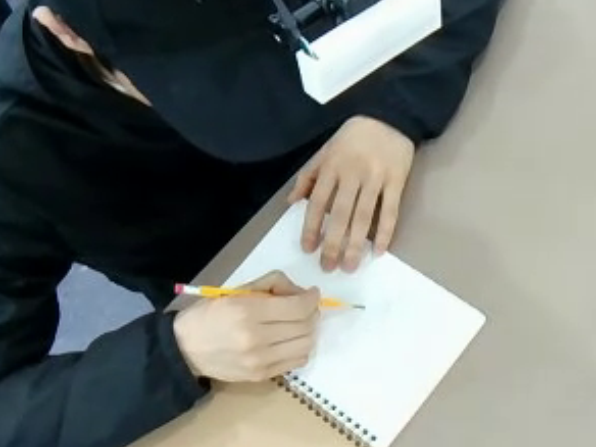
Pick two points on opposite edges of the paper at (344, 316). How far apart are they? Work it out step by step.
Real span ≈ 13.6 cm
Opposite edges: (293, 382), (393, 256)
Apparent span = √((393 - 293)² + (382 - 256)²) = 161 px
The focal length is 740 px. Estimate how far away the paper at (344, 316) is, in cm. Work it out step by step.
Distance = focal length · real span / apparent span = 740 · 13.6 / 161 = 62.5 cm
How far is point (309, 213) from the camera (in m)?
0.63
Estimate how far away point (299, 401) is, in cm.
59.6
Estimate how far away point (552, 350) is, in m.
0.58
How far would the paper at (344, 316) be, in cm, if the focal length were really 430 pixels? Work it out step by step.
Distance = focal length · real span / apparent span = 430 · 13.6 / 161 = 36.3 cm
